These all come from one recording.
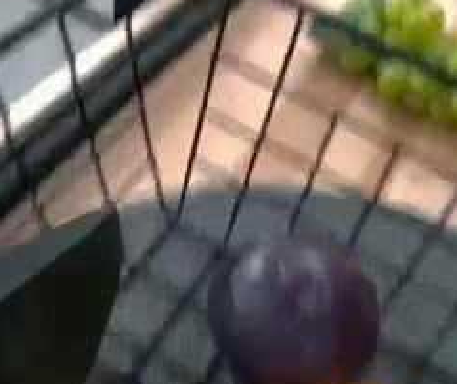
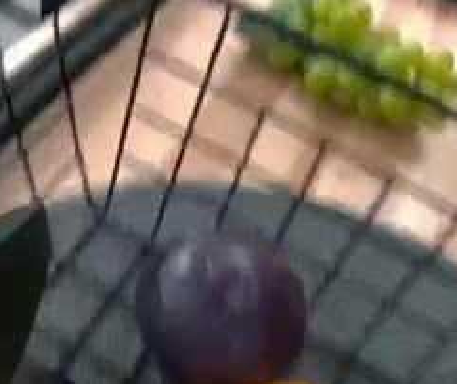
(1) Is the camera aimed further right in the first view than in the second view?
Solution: No
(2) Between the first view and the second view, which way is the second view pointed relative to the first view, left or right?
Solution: Right
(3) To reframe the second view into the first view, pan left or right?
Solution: Left
